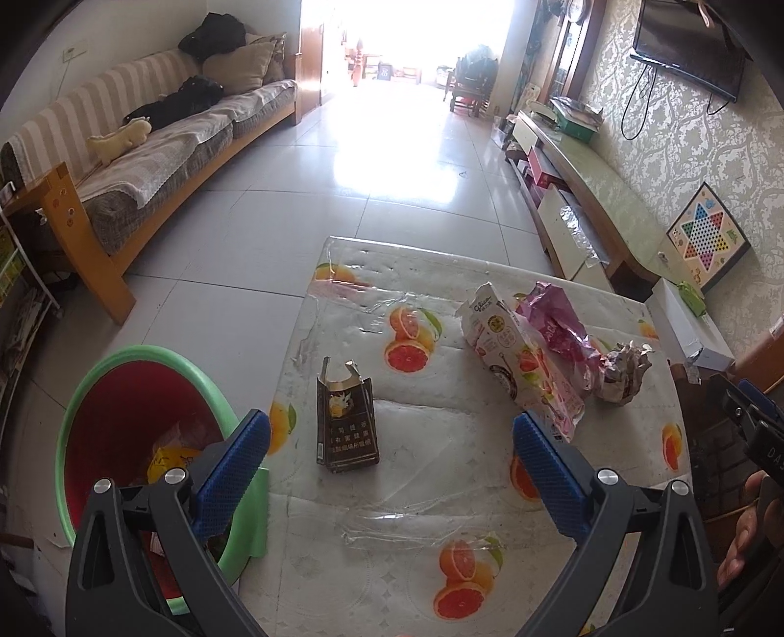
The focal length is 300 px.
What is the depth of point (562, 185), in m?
1.032
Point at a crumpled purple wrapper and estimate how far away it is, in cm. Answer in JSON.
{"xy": [554, 329], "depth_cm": 30.0}
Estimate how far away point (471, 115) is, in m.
2.445
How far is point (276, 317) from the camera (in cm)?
81.4
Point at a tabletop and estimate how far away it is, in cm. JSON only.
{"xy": [441, 564], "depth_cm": 18.0}
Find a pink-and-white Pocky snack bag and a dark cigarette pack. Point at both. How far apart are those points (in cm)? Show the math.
Pink-and-white Pocky snack bag: at (522, 365), depth ≈ 22.6 cm
Dark cigarette pack: at (347, 422), depth ≈ 22.4 cm
Offset in the image plane ≈ 14.6 cm
Depth offset = 22.6 - 22.4 = 0.2 cm
Distance = √(offset in the image plane² + depth offset²) = √(14.6² + 0.2²) = 14.6 cm
